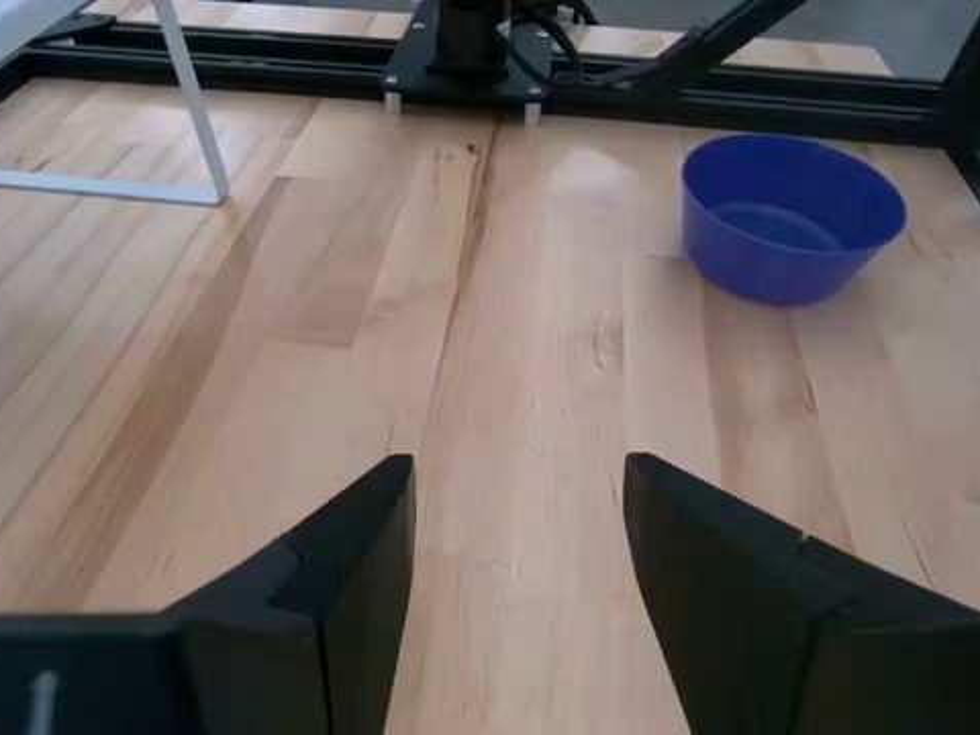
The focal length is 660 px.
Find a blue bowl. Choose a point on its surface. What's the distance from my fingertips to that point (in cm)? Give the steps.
Where the fingertips would meet: at (526, 489), depth ≈ 11.0 cm
Blue bowl: at (793, 215), depth ≈ 41.5 cm
Forward = object depth - fingertip depth = 41.5 - 11.0 = 30.5 cm
Right of the fingertips ≈ 19.7 cm
Down from the fingertips ≈ -11.9 cm
Straight-line distance = sqrt(forward^2 + right^2 + down^2) = sqrt(30.5^2 + 19.7^2 + (-11.9)^2) = 38.2 cm
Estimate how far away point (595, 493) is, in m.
0.284
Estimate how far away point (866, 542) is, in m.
0.270
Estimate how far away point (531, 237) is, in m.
0.404
